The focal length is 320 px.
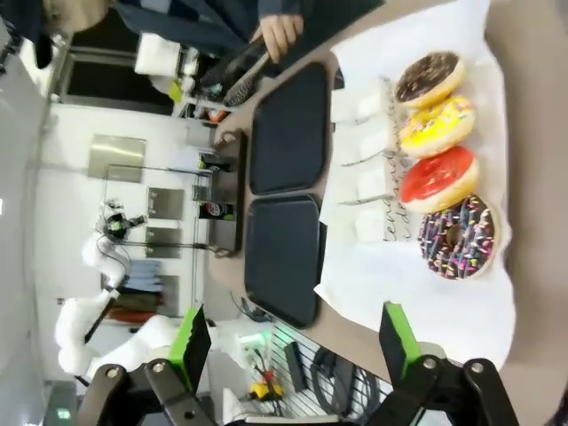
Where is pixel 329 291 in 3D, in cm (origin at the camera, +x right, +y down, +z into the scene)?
(7.2, 9.8, 45.4)

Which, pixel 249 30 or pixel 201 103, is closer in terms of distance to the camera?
pixel 249 30

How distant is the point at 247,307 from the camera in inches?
42.62

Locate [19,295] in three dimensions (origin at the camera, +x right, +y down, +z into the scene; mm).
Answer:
(-2888, 811, 2714)

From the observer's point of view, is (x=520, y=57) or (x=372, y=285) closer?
(x=520, y=57)

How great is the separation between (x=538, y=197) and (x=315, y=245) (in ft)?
1.201

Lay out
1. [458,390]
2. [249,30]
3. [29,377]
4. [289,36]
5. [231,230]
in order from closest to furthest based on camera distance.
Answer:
[458,390] < [289,36] < [249,30] < [231,230] < [29,377]

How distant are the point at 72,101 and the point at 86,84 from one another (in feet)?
0.888

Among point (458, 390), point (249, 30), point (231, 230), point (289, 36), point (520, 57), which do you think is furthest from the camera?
point (231, 230)

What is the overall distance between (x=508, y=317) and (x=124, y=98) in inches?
164.38

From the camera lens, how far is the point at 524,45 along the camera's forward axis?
22.6 cm

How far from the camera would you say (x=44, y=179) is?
3120 millimetres

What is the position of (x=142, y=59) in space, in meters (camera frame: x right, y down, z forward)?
(-1.166, -1.392, 2.352)

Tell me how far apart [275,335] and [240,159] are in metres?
0.540

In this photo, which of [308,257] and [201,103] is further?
[201,103]

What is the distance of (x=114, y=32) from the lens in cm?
307.6

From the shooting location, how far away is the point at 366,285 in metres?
0.408

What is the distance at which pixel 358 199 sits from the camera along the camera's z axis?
0.386 meters

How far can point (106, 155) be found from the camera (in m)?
3.452

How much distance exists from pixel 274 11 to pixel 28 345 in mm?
4151

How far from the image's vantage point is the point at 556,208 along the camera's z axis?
21.7 centimetres

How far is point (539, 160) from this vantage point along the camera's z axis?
0.231 m

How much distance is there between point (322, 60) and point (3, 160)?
332.3 centimetres
